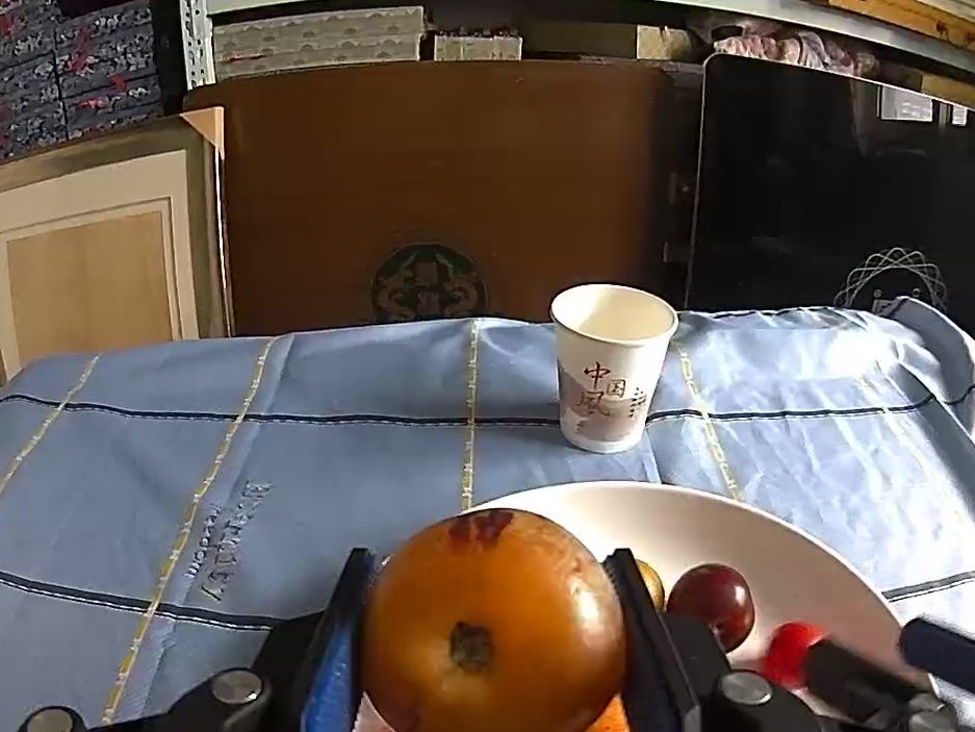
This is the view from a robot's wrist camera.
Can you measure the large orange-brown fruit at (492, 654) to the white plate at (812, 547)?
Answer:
24.3 cm
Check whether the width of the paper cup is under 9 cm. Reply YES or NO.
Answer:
YES
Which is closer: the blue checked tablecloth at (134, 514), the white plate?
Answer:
The white plate
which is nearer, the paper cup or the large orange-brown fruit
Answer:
The large orange-brown fruit
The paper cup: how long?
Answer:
10.3 cm
